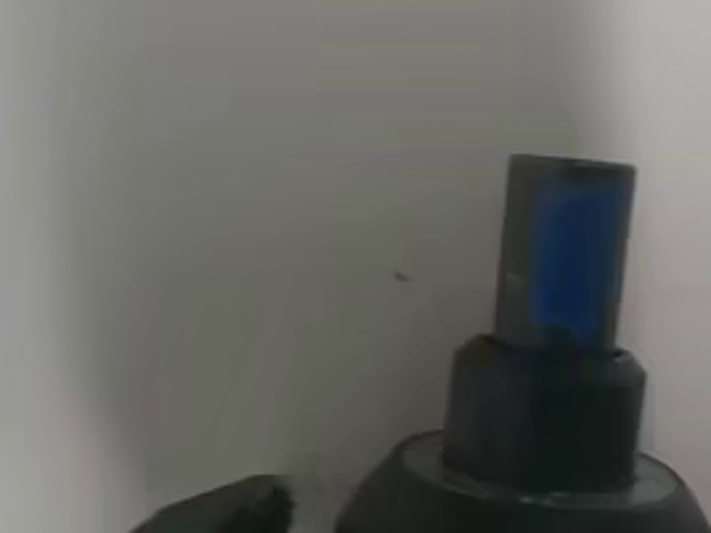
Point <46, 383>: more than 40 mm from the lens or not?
yep
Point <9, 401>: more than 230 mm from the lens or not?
nope
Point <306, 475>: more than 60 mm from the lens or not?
yep
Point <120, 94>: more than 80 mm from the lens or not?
yep
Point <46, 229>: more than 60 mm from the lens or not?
yep
